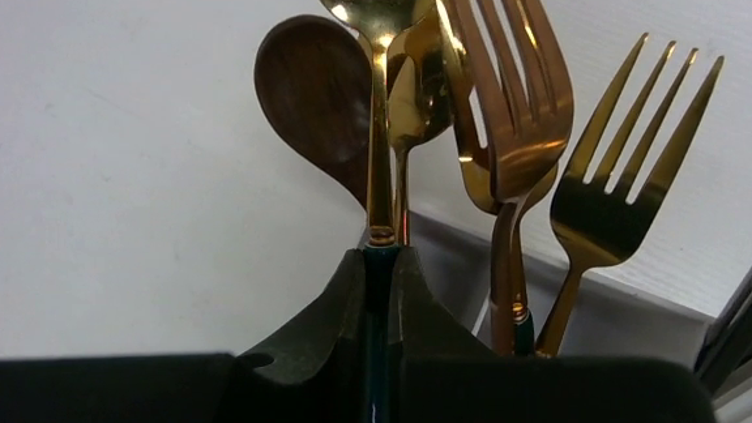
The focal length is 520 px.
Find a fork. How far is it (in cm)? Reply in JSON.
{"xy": [602, 222], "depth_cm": 12.6}
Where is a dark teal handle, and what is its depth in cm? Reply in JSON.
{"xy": [379, 260], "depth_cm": 13.1}
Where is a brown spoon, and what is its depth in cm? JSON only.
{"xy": [312, 72], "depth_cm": 13.9}
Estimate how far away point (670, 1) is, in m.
0.256
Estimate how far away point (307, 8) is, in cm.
27.0
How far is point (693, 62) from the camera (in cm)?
25.0
